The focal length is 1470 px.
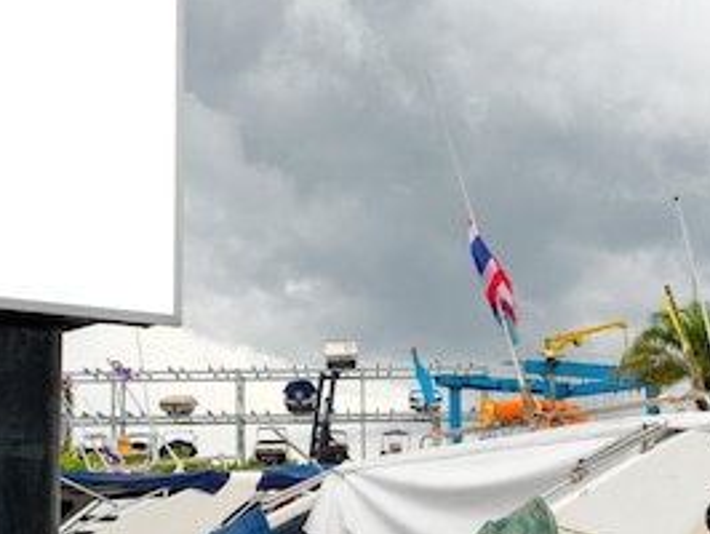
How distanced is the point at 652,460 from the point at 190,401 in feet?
138

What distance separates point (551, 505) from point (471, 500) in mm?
1501

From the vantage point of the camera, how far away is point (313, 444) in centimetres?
1864

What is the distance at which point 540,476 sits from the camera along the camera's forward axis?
808 centimetres

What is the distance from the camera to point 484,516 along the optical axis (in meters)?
8.44

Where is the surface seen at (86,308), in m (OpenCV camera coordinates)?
(-0.56, 0.09, 3.12)

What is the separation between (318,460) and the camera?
59.5ft

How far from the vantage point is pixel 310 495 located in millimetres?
10556

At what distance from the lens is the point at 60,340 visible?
3.29 meters

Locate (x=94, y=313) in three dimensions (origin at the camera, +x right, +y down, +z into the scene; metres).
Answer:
(-0.54, 0.10, 3.11)

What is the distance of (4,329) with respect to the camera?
3176 mm

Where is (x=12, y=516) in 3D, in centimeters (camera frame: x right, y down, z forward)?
(-72, 53, 312)

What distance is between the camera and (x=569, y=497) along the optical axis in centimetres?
711

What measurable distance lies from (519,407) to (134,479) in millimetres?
8225

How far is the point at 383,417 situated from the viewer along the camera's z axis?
6751cm

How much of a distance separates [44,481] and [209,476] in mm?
13033
